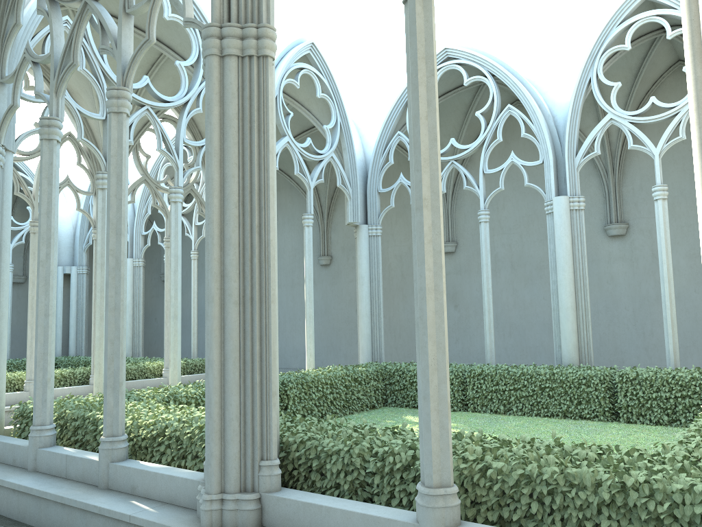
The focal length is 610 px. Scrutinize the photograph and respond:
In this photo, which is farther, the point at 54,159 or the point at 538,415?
the point at 538,415

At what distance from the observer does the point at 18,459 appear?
6.38 metres

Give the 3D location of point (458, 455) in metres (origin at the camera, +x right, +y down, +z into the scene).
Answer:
(0.72, 1.28, 4.07)

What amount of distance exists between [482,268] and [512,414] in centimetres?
311

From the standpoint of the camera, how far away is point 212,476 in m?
4.31

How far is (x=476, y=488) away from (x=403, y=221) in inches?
598

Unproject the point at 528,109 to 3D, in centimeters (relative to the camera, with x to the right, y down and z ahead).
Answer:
(356, -308, 1215)

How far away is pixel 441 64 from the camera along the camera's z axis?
44.1ft

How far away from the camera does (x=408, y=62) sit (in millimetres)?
3890

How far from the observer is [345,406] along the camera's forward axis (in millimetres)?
11338

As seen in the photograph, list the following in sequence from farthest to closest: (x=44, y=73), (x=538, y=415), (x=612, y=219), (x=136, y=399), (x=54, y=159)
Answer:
(x=612, y=219) > (x=44, y=73) > (x=538, y=415) > (x=136, y=399) > (x=54, y=159)

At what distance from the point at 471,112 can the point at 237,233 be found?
12798 millimetres

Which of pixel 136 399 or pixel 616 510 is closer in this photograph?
pixel 616 510

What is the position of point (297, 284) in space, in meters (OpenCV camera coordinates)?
(-1.87, 0.73, 21.12)

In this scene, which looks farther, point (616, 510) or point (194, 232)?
point (194, 232)

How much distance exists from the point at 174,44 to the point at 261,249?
822 cm

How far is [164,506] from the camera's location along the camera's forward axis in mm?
4819

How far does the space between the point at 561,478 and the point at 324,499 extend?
1.56 m

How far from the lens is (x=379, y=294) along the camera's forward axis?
46.0ft

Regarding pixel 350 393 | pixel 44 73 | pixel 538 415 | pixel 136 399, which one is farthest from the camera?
pixel 44 73

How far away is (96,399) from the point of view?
7.49m

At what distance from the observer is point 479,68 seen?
42.2ft

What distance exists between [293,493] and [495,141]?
9.88 meters
